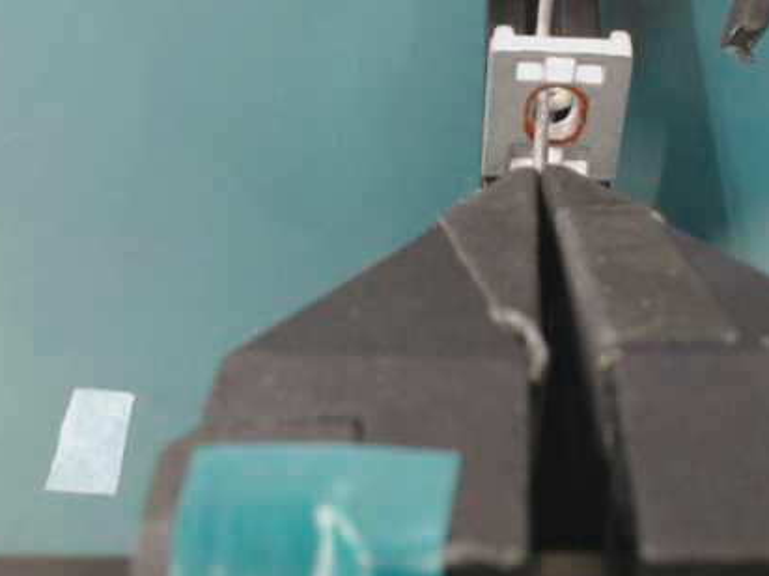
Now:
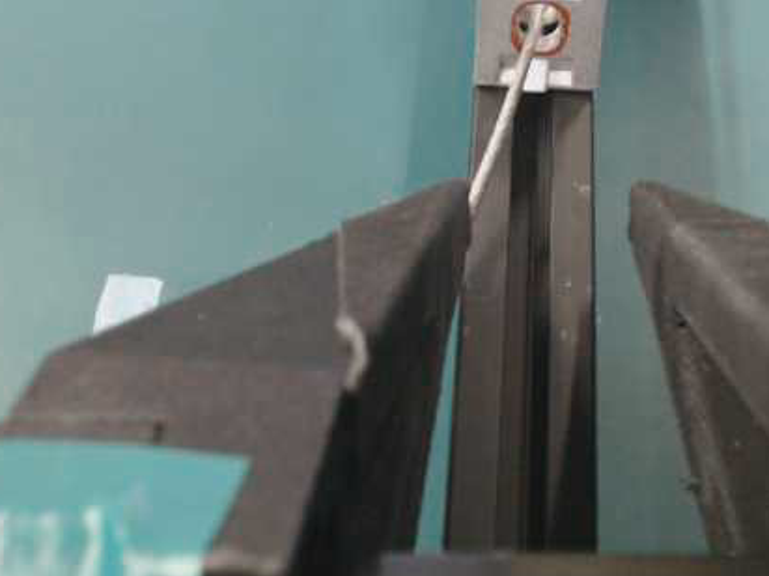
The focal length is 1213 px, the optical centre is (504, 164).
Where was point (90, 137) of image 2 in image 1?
[58, 235]
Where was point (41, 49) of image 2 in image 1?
[6, 141]
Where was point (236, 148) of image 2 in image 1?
[217, 246]
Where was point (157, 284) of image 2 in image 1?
[128, 399]
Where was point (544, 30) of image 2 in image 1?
[554, 119]
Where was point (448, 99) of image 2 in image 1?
[445, 192]
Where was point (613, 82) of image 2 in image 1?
[619, 173]
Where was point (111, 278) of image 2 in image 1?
[77, 393]
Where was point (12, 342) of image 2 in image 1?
out of view
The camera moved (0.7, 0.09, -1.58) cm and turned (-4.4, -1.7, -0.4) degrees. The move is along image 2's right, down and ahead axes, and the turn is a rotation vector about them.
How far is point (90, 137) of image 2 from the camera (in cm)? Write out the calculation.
In image 1: (58, 235)
Lens distortion: small
Corrected for the turn = (58, 235) rotated by (4.4, 1.7, 0.4) degrees = (99, 139)
Parallax in x = 99 − 90 = 9 px, too small to triangulate
Estimated depth ≈ 23.3 cm
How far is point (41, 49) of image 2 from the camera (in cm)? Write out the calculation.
In image 1: (6, 141)
Lens distortion: small
Corrected for the turn = (6, 141) rotated by (4.4, 1.7, 0.4) degrees = (46, 45)
Parallax in x = 46 − 41 = 5 px, too small to triangulate
Estimated depth ≈ 24.6 cm
